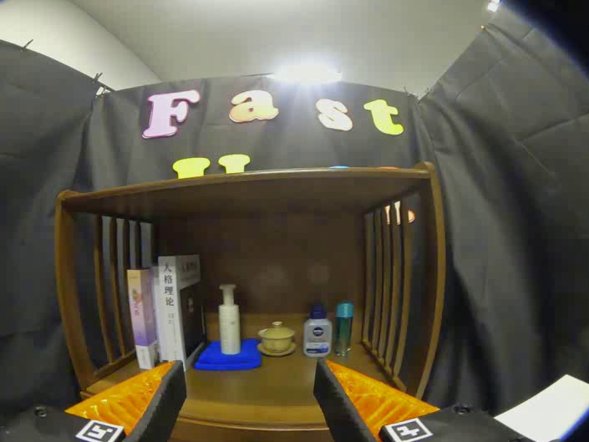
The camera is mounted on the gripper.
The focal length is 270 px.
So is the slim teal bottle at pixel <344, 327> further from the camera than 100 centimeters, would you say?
No.
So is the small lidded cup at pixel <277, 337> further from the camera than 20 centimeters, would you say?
Yes.
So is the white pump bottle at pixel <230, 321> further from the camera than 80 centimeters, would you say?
No.
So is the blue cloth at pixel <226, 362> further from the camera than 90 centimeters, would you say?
No.
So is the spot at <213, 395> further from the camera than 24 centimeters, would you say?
Yes.
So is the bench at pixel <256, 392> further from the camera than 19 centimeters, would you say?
Yes.
